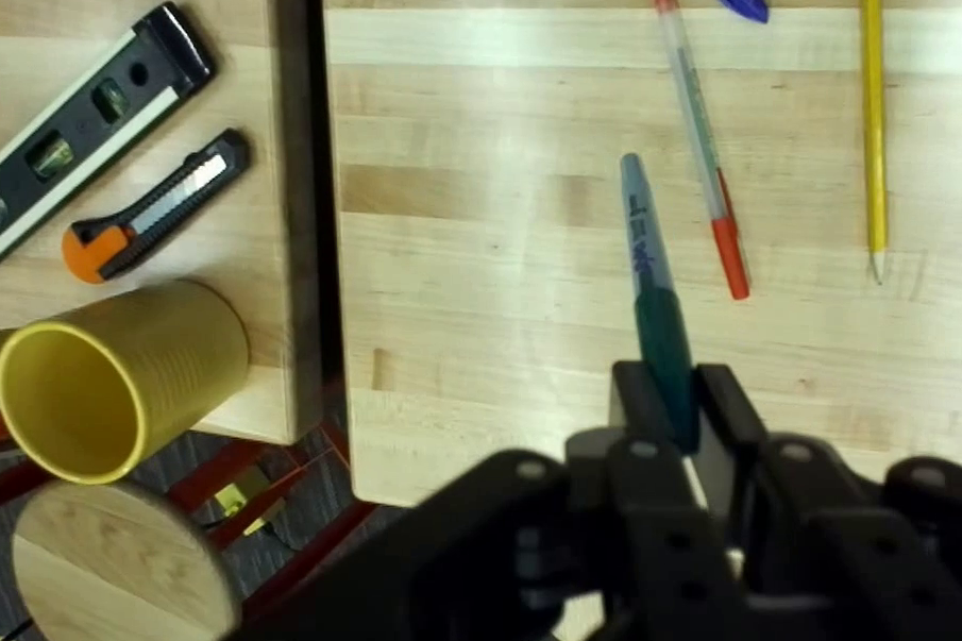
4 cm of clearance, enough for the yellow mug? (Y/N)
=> N
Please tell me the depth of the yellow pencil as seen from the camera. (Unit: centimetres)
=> 34.9 cm
